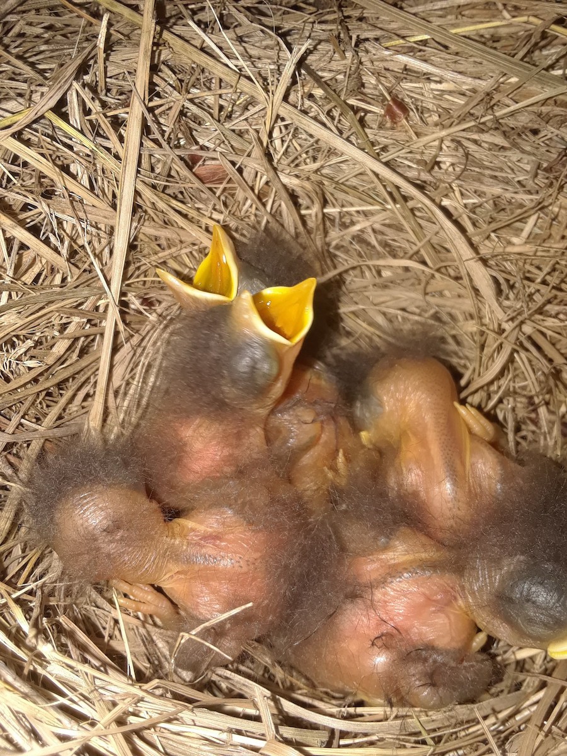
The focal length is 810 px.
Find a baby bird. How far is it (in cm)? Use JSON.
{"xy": [180, 552], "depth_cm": 12.6}
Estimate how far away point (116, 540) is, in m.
0.119
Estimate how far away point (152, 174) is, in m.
0.135
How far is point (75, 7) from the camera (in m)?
0.126
